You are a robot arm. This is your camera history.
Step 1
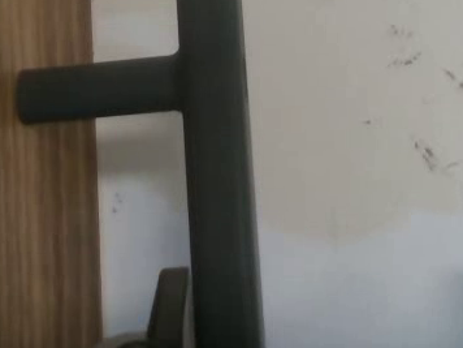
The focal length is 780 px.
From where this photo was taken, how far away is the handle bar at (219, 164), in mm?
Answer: around 175 mm
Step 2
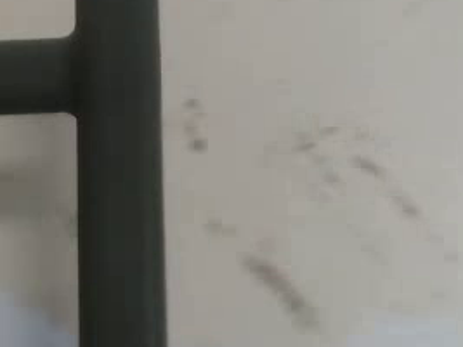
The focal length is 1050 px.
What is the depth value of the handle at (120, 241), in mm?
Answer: around 155 mm
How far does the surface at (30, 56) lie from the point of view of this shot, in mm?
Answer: around 169 mm
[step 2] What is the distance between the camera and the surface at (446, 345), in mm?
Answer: around 239 mm
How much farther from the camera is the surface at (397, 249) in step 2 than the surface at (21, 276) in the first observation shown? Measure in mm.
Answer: 57 mm
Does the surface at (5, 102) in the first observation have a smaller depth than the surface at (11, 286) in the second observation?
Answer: yep
